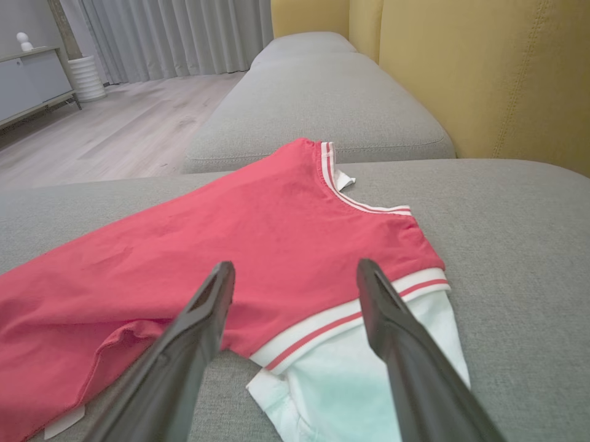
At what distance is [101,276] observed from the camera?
0.722 ft

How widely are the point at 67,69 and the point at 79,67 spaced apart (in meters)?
0.21

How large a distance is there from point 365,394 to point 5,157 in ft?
8.24

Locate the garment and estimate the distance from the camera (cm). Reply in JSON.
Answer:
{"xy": [242, 246], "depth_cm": 24.2}

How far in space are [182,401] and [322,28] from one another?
284.1cm

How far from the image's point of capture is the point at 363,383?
0.16 metres

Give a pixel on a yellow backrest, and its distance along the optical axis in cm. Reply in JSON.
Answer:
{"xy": [512, 74], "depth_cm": 48.3}

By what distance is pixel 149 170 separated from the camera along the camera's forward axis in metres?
1.42

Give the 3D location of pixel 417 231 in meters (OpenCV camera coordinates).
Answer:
(0.096, 0.009, 0.239)

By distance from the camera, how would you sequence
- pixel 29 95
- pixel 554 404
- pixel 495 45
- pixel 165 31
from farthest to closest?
pixel 165 31
pixel 29 95
pixel 495 45
pixel 554 404

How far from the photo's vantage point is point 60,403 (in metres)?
0.16

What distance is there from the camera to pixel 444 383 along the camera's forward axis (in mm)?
61

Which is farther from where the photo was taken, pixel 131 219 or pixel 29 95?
pixel 29 95

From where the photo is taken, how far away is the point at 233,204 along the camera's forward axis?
0.943 feet

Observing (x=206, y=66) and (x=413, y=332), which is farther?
(x=206, y=66)

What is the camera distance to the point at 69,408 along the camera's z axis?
0.522ft

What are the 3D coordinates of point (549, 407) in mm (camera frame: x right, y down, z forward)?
(140, 102, 153)

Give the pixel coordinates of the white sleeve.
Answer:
(380, 370)

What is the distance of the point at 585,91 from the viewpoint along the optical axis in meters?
0.46

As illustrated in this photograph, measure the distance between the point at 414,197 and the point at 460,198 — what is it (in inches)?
1.82
